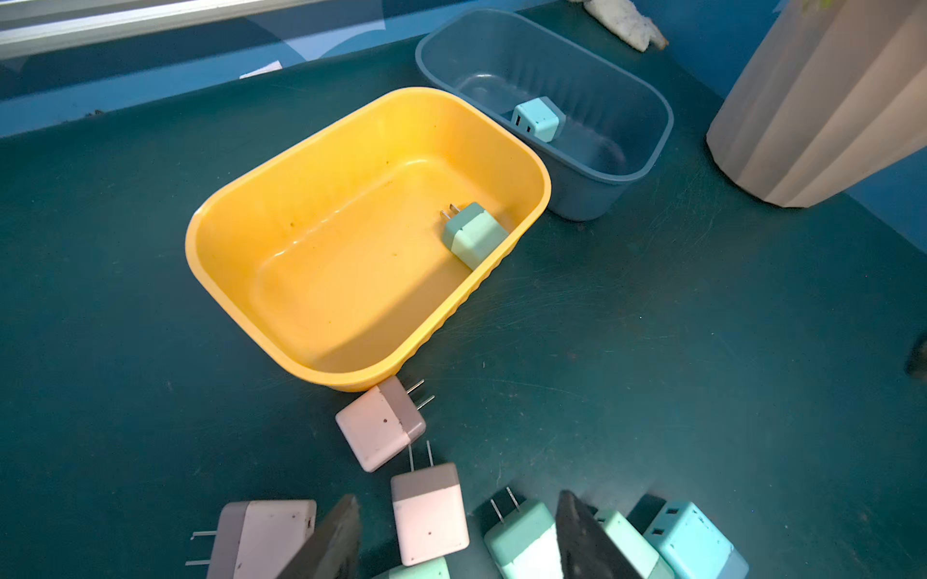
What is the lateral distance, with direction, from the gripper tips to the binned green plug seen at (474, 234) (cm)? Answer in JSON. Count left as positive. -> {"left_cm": -1.3}
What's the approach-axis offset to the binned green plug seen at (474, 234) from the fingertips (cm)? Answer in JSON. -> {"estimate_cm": 19.5}
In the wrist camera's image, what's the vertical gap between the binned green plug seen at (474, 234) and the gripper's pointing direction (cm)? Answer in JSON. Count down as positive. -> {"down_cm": -1.8}
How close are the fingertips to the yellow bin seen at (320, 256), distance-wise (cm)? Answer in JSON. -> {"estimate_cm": 21.7}
